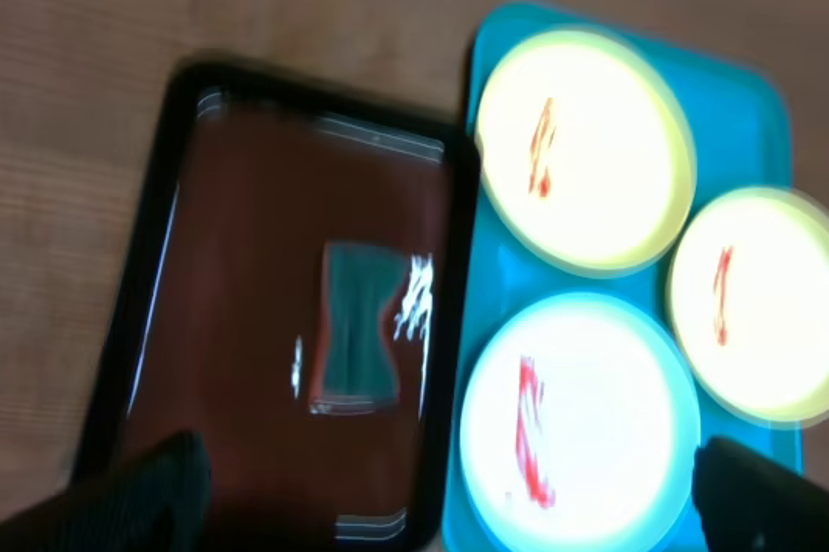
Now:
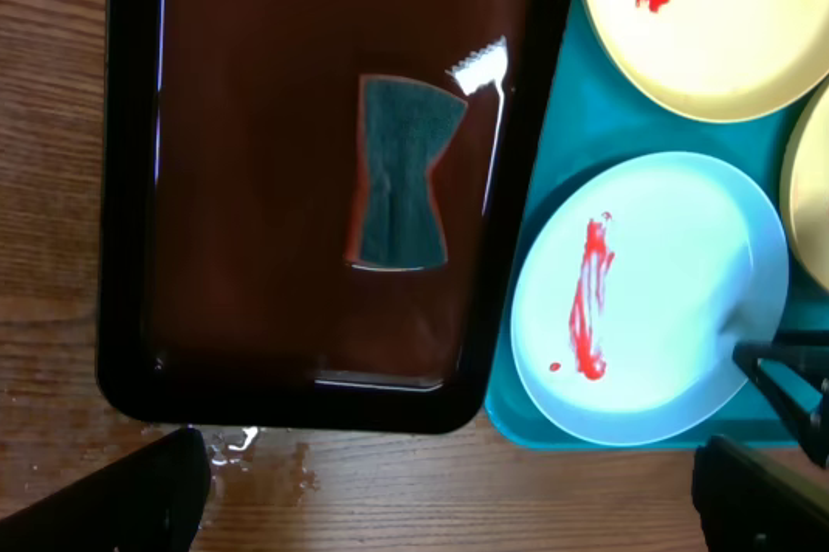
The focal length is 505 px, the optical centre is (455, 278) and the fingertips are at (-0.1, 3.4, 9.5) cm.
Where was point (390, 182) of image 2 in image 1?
[348, 324]
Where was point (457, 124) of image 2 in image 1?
[402, 279]
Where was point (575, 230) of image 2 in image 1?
[509, 359]
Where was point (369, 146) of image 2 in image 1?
[331, 297]
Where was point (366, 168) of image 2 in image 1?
[328, 314]
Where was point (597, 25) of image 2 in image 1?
[499, 209]
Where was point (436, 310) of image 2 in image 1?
[391, 444]
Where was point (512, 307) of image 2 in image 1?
[459, 435]
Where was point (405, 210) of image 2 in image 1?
[361, 346]
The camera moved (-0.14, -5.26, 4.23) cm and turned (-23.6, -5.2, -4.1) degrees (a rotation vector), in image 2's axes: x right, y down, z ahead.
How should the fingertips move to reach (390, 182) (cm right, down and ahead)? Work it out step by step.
Match in image 1: (348, 324)
Lens distortion: small
Without the rotation = (348, 324) rotated by (23.6, 5.2, 4.1) degrees = (396, 104)
Shift in y = 104 − 182 = -78 px
Pixels from centre = 104 − 278 = -174 px
Depth = (focal length × move down − pixels from centre × move ahead) / shift = (505 × (-5.26) − (-174) × 4.23) / (-78) = (-2656.3 − (-736.02)) / (-78) = -1920.28 / (-78) = 24.6 cm
Right of the camera = (x − centre x) × depth / focal length = (390 − 455) × 24.6 / 505 = -3.2 cm
Down from the camera = (y − centre y) × depth / focal length = (182 − 278) × 24.6 / 505 = -4.7 cm
Offset = (right, down, depth) − fingertips = (-3.2, -4.7, 24.6) − (-0.1, 3.4, 9.5) = (-3.1, -8.1, 15.1) cm
Would closing now pinch that exact spot? no
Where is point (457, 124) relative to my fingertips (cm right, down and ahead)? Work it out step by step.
Match in image 1: (402, 279)
Lens distortion: small
Without the rotation = (402, 279) rotated by (23.6, 5.2, 4.1) degrees = (454, 57)
Shift in y = 57 − 124 = -67 px
Pixels from centre = 57 − 278 = -221 px
Depth = (focal length × move down − pixels from centre × move ahead) / shift = (505 × (-5.26) − (-221) × 4.23) / (-67) = (-2656.3 − (-934.83)) / (-67) = -1721.47 / (-67) = 25.7 cm
Right of the camera = (x − centre x) × depth / focal length = (457 − 455) × 25.7 / 505 = 0.1 cm
Down from the camera = (y − centre y) × depth / focal length = (124 − 278) × 25.7 / 505 = -7.8 cm
Offset = (right, down, depth) − fingertips = (0.1, -7.8, 25.7) − (-0.1, 3.4, 9.5) = (0.2, -11.2, 16.2) cm
Would closing now pinch that exact spot? no
